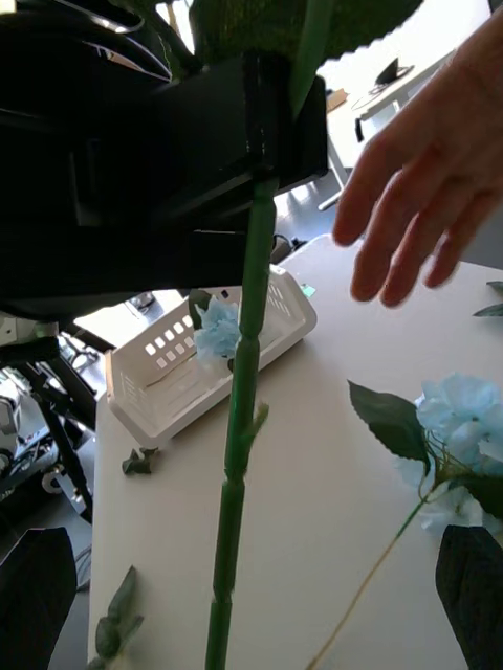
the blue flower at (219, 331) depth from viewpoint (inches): 28.5
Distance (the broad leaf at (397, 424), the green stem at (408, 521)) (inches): 3.8
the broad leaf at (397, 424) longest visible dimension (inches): 3.6
